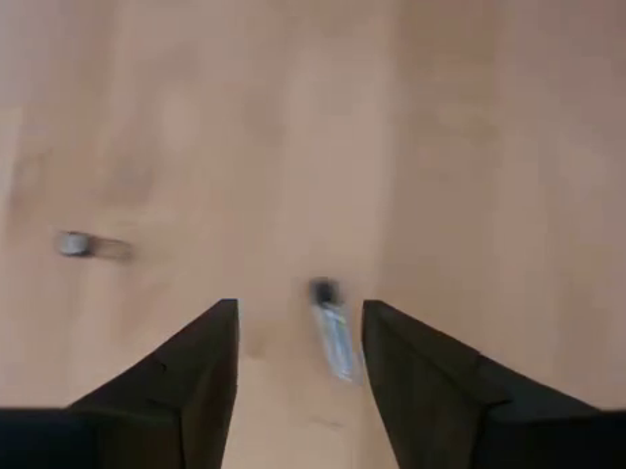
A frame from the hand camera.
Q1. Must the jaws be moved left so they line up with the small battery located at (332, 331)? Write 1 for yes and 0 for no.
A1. 0

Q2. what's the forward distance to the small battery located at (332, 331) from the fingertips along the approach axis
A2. Around 0.065 metres.

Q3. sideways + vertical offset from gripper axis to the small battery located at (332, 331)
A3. Right 0.016 metres, down 0.043 metres.

